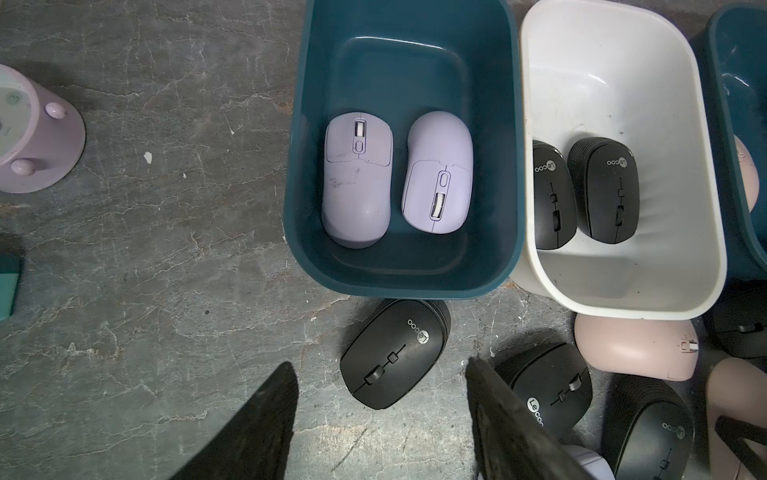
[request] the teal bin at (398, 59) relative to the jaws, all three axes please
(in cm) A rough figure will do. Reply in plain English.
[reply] The arm brings its fingertips to the teal bin at (398, 59) by translating the gripper 2 centimetres to the right, 11 centimetres up and 25 centimetres forward.
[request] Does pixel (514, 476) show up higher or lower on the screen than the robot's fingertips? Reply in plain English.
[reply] Pixel (514, 476) is lower in the photo.
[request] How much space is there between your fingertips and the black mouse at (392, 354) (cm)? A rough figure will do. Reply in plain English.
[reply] Distance from the fingertips to the black mouse at (392, 354): 11 centimetres.
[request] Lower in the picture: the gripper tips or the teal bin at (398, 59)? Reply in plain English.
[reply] The gripper tips are lower in the picture.
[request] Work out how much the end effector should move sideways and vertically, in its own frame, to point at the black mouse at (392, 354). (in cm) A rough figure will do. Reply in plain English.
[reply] The alignment correction needed for the black mouse at (392, 354) in the gripper's frame is 1 centimetre to the right and 8 centimetres down.
